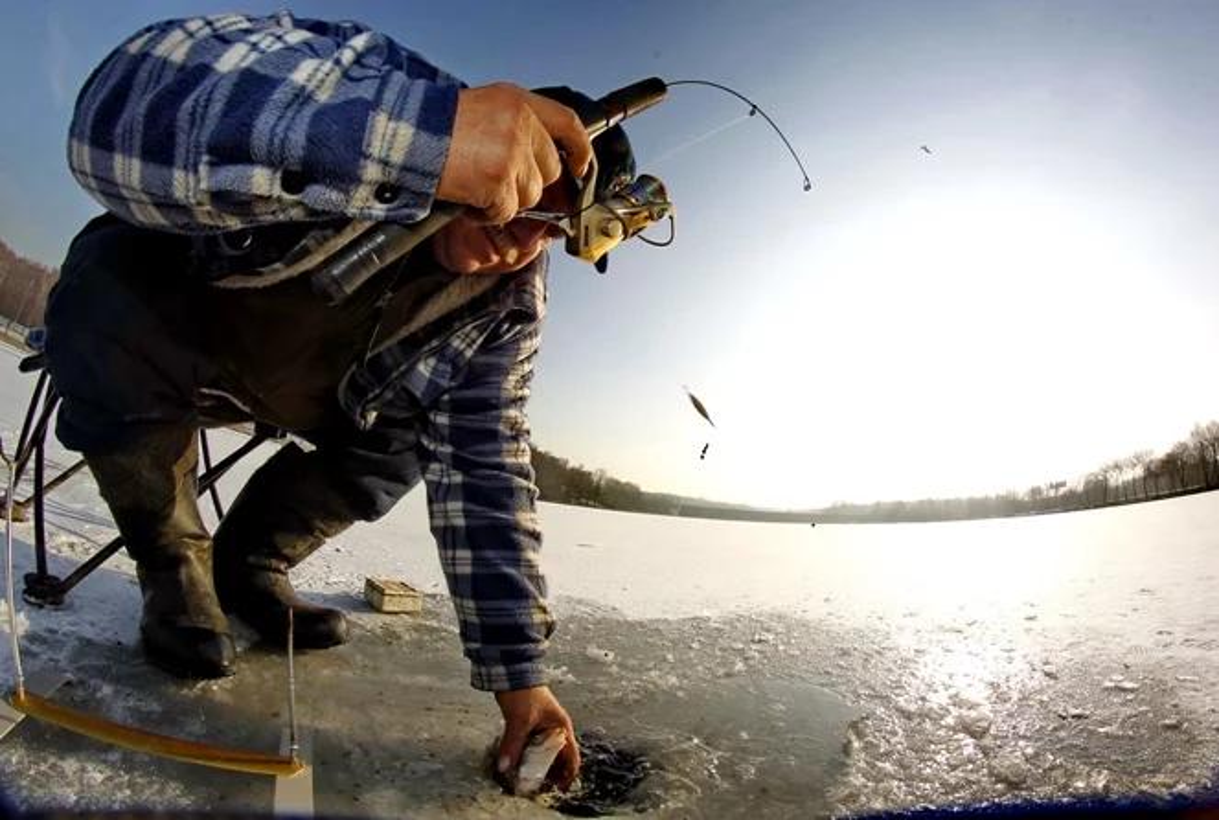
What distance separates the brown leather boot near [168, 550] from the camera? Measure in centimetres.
117.1 cm.
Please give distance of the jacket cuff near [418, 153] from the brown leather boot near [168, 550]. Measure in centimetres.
74.0 cm.
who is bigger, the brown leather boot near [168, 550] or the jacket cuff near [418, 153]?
The brown leather boot.
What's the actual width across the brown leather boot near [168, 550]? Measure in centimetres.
10.8 cm.
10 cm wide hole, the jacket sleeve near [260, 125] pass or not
No.
